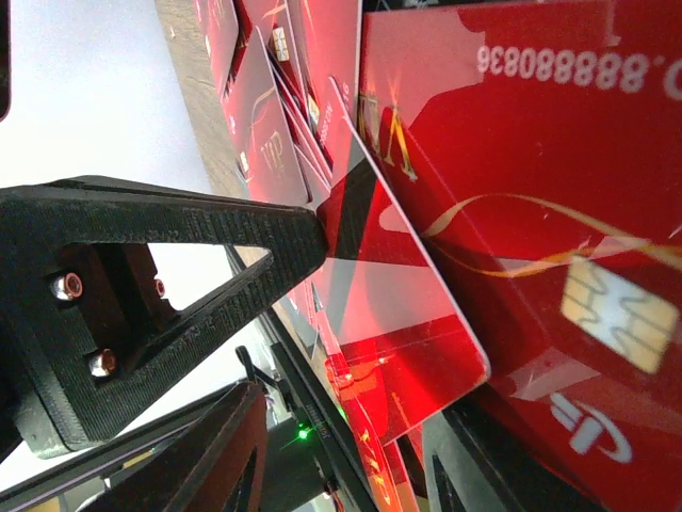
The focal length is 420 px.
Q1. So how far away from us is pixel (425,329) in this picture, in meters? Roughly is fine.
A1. approximately 0.08 m

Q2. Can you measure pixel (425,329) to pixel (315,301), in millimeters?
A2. approximately 91 mm

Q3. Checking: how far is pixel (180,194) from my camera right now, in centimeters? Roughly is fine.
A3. approximately 11 cm

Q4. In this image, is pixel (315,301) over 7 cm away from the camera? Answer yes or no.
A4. yes

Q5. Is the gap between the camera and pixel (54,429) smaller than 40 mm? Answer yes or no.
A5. no

